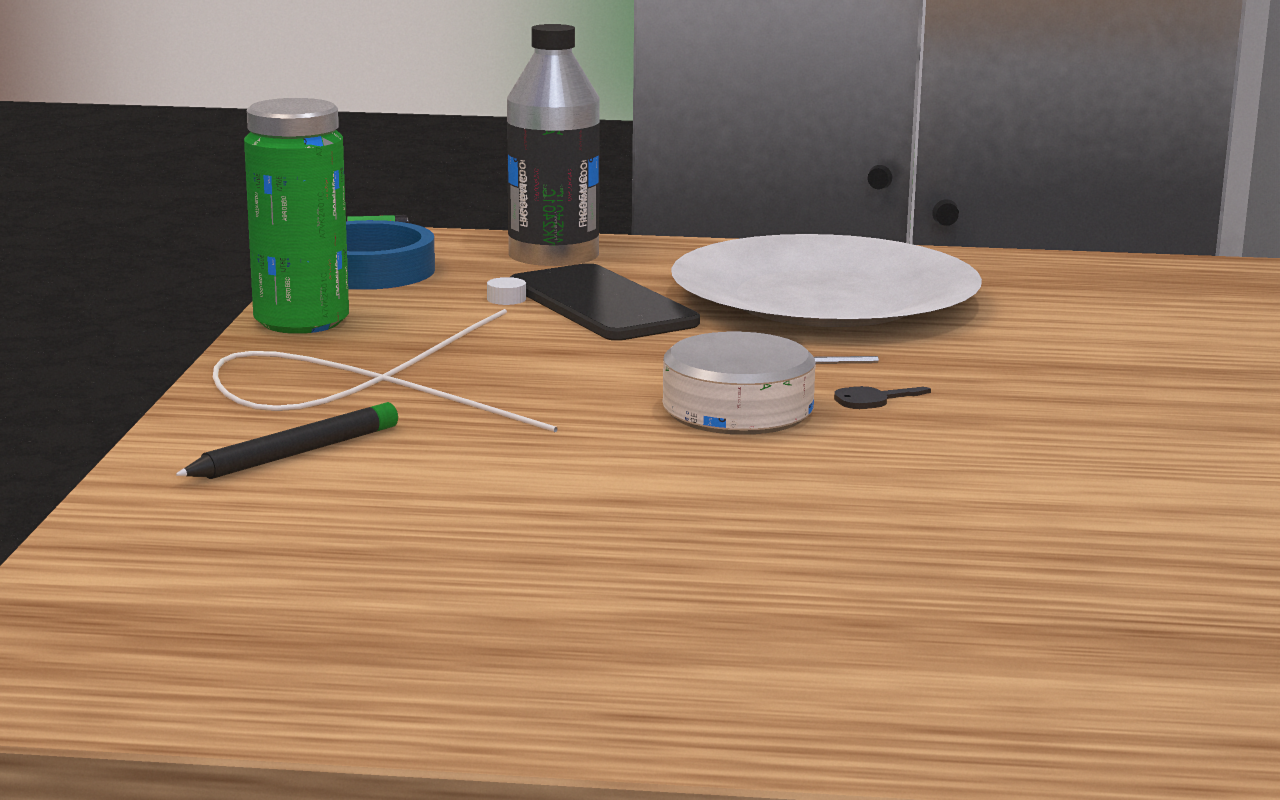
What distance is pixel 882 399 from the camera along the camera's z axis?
118.8 cm

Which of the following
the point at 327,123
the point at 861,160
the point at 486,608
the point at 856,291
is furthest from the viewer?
the point at 861,160

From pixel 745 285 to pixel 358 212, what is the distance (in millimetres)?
3534

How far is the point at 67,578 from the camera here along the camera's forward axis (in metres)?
0.951

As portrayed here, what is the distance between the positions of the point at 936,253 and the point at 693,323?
0.211 meters

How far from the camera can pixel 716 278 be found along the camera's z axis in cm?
139.8

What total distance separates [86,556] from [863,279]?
0.627m

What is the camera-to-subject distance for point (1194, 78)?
84.94 inches

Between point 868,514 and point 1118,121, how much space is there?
1244 mm

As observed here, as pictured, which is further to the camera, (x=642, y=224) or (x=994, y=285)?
(x=642, y=224)

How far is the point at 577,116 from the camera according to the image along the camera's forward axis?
4.689 ft

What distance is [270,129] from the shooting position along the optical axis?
125.9 centimetres

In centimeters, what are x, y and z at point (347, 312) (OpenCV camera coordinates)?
(-18.5, -5.5, 132.1)

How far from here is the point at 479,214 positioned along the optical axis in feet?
15.879

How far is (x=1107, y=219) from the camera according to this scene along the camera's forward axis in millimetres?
2201

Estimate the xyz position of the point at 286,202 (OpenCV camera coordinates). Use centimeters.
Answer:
(-21.5, -12.0, 127.0)

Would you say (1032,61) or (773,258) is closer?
(773,258)
